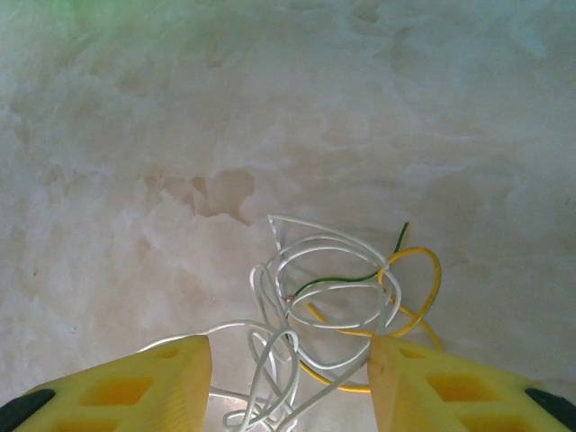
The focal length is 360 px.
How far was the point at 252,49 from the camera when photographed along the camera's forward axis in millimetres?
190

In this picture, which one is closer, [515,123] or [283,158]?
[515,123]

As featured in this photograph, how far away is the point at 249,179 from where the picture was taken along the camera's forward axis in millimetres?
175

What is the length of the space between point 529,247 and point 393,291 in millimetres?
49

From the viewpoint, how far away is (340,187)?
154 millimetres

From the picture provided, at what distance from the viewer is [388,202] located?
0.14 metres

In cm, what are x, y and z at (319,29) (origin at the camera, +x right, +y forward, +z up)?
(1.6, 17.3, 9.4)

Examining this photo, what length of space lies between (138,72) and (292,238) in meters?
0.16

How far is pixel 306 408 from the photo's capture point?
0.14m

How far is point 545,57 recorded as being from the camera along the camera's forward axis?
129 mm

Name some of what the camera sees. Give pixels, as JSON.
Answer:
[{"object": "cables", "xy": [310, 292]}]

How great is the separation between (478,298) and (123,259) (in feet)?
0.59

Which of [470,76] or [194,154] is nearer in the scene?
[470,76]

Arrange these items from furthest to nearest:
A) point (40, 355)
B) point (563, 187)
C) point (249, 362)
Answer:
point (40, 355) → point (249, 362) → point (563, 187)

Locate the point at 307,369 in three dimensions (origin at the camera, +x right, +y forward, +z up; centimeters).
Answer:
(0.8, 14.4, -6.1)

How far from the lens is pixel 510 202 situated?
12.5 centimetres

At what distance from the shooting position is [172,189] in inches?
7.72

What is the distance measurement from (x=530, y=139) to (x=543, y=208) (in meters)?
0.03
